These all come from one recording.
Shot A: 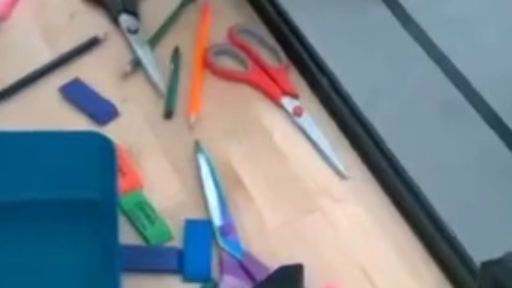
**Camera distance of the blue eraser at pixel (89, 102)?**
52.0 cm

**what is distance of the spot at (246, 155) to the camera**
51.7 cm

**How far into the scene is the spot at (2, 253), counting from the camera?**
42.7 cm

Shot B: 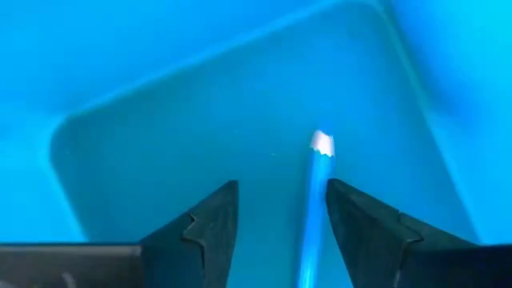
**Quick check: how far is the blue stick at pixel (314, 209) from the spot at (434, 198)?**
5.6 cm

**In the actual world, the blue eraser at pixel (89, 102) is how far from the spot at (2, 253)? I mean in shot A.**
14.7 cm

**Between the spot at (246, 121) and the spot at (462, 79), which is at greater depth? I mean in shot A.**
the spot at (462, 79)

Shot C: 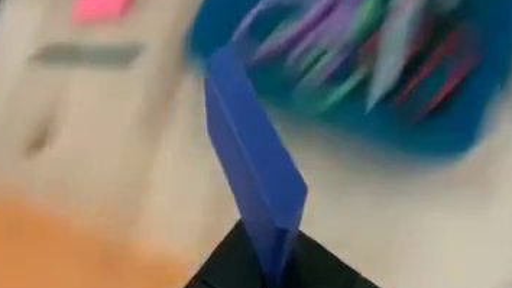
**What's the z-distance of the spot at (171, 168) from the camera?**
34.7 cm

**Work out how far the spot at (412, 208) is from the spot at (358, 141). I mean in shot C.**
5.9 cm

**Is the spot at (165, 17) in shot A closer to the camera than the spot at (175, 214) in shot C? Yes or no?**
no

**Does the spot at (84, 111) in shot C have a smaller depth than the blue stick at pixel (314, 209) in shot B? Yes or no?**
no

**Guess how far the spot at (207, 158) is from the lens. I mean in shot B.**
11.4 cm

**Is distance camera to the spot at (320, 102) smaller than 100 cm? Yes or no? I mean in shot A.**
yes

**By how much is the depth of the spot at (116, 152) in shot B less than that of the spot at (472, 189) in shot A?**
155.5 cm

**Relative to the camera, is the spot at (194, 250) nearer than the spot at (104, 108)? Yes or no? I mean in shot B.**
yes

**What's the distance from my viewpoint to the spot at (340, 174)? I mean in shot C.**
33.6 cm

